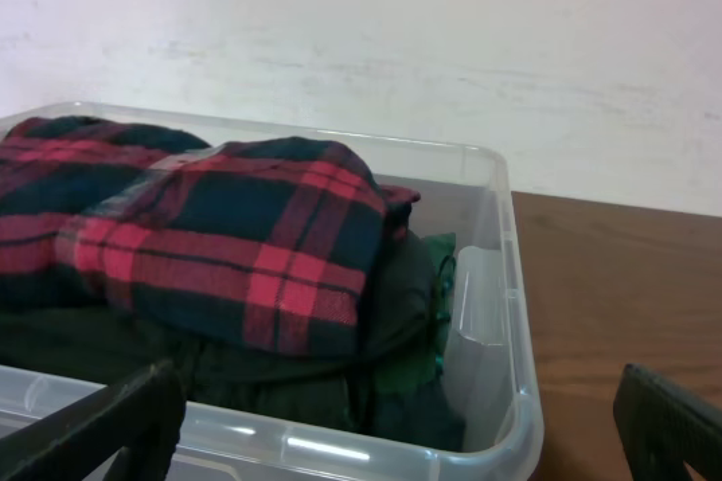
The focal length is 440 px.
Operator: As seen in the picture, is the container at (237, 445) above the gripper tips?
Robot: No.
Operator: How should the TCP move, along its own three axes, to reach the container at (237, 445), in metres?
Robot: You'd move 0.045 metres left, 0.032 metres down and 0.014 metres forward.
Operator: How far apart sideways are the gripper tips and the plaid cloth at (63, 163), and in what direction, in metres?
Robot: Best guess: 0.175 metres left.
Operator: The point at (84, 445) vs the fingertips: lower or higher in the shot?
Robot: The point at (84, 445) is lower in the shot.
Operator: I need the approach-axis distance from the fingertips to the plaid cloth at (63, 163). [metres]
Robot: I'd say 0.147 metres.
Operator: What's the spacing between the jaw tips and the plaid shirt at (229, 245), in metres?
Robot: It's 0.118 metres.
